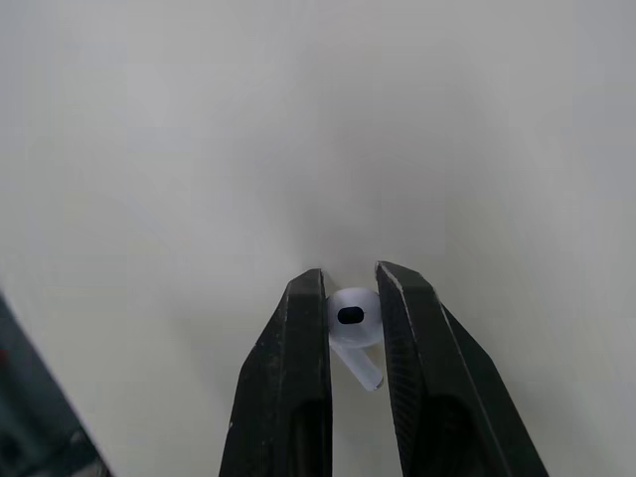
the surface at (x=257, y=258) depth from viewpoint = 10.4 cm
the surface at (x=410, y=437) depth from viewpoint = 6.7 cm
the surface at (x=262, y=245) depth from viewpoint = 10.4 cm
the surface at (x=297, y=305) depth from viewpoint = 7.5 cm
the surface at (x=294, y=208) depth from viewpoint = 10.3 cm
the surface at (x=277, y=355) depth from viewpoint = 6.7 cm
distance from the surface at (x=297, y=305) to the surface at (x=410, y=437) = 3.1 cm
